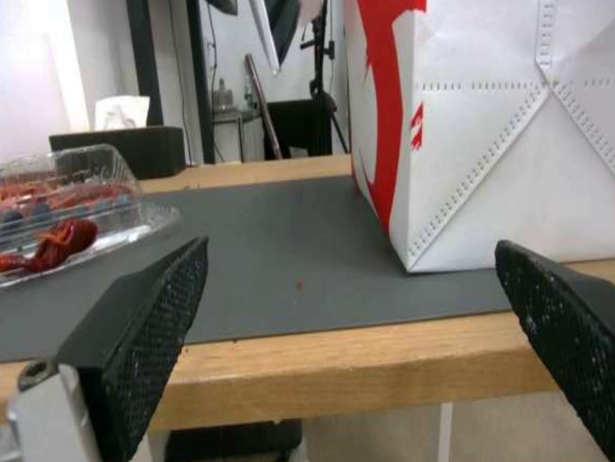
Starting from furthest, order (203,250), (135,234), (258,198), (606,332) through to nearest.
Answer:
(258,198) → (135,234) → (203,250) → (606,332)

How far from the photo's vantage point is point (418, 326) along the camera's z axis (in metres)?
0.194

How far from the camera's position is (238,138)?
6.170 feet

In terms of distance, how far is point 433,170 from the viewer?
0.223 m

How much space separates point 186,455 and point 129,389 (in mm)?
1228

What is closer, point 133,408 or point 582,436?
point 133,408

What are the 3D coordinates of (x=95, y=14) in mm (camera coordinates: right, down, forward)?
(-506, -388, 837)

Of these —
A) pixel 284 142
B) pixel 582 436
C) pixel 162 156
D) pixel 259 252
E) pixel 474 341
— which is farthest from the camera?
pixel 284 142

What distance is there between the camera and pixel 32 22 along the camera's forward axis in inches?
29.02

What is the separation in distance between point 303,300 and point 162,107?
0.987 meters

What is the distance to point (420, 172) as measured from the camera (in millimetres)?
223

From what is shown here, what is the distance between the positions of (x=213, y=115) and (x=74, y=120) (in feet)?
3.593

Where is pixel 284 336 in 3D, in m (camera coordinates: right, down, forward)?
(-0.013, 0.046, 0.199)

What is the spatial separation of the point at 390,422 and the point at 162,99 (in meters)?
1.108

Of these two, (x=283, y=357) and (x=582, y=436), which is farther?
(x=582, y=436)

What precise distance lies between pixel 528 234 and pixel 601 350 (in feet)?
0.608

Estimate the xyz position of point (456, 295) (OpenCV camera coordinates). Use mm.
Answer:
(95, 31, 215)

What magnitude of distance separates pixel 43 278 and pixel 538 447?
1.300m

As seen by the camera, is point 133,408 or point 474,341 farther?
point 474,341

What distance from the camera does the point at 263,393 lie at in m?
0.176

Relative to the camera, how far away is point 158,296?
88mm

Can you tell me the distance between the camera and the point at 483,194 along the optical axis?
0.229 metres

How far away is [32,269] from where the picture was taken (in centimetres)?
29.5
